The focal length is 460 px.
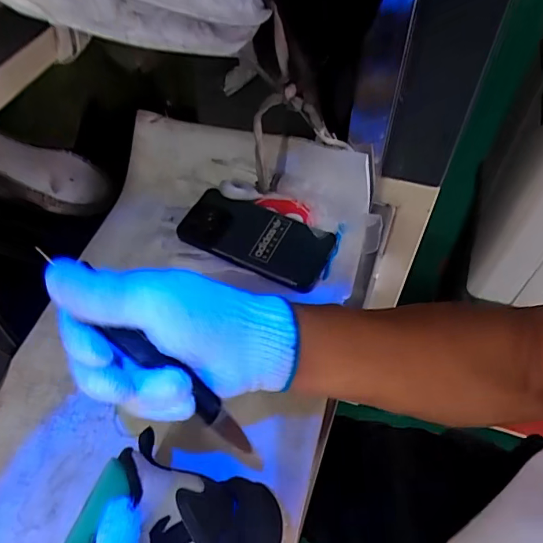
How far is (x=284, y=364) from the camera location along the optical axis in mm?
308

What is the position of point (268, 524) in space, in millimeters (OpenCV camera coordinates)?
(-2, 168, 299)

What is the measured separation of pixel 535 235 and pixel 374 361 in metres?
0.452

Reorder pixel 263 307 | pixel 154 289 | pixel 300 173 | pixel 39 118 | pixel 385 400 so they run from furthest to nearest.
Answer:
1. pixel 39 118
2. pixel 300 173
3. pixel 385 400
4. pixel 263 307
5. pixel 154 289

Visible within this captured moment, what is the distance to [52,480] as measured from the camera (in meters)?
0.373

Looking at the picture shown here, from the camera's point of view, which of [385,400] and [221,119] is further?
[221,119]

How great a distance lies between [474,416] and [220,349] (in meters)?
0.208

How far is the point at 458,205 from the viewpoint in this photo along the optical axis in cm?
98.3

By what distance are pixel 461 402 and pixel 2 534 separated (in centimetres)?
36.5

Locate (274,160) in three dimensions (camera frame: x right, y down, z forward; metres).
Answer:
(0.004, -0.131, 0.553)

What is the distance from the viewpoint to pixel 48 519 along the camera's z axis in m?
0.355

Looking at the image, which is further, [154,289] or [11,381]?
[11,381]

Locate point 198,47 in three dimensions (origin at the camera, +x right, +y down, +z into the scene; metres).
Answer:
(-0.047, -0.143, 0.304)

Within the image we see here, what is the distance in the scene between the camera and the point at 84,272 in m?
0.259

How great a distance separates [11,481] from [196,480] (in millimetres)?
178

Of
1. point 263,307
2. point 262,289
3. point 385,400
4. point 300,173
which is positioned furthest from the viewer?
point 300,173

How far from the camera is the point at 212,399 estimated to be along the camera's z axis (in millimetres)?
306

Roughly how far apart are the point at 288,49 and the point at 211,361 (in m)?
0.258

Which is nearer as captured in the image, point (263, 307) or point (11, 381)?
point (263, 307)

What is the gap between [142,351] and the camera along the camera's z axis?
11.26 inches

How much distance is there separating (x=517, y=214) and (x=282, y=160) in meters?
0.362

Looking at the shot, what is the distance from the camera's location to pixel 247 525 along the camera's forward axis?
294 mm

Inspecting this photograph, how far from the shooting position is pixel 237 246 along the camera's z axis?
503 mm
